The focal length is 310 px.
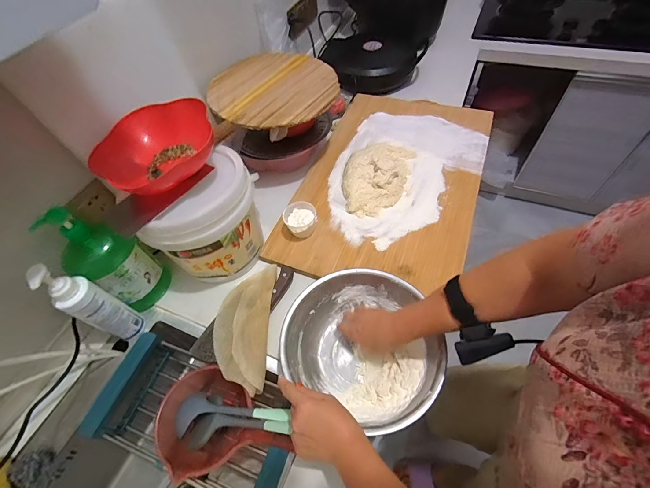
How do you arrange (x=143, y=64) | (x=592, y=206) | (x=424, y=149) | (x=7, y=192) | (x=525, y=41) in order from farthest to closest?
1. (x=592, y=206)
2. (x=525, y=41)
3. (x=424, y=149)
4. (x=143, y=64)
5. (x=7, y=192)

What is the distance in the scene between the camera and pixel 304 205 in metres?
0.713

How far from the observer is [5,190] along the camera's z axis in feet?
1.656

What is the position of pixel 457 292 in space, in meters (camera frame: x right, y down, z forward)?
(0.178, 0.065, 0.416)

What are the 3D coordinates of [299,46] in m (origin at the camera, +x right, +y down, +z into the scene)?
(-0.094, -0.717, 1.125)

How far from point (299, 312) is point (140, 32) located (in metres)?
0.668

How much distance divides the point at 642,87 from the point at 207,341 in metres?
1.720

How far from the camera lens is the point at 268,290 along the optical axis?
645 millimetres

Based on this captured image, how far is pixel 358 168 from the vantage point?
79.1 centimetres

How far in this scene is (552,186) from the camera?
1.680 metres

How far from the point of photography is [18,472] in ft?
1.652

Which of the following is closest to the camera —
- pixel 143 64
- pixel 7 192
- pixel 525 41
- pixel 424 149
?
pixel 7 192

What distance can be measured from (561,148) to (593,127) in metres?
0.148

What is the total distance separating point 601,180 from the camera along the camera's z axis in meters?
1.563

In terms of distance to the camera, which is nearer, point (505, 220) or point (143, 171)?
point (143, 171)

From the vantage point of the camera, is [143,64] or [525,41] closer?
[143,64]

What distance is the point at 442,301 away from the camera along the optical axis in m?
0.434

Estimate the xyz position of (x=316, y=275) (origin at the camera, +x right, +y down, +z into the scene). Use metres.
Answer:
(-0.018, 0.068, 0.670)

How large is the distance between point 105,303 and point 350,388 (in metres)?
0.464

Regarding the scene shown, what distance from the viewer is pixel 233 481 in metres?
0.633

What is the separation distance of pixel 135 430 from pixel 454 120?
3.735 ft

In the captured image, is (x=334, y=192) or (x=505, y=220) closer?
(x=334, y=192)

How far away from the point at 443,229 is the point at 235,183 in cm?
46.4
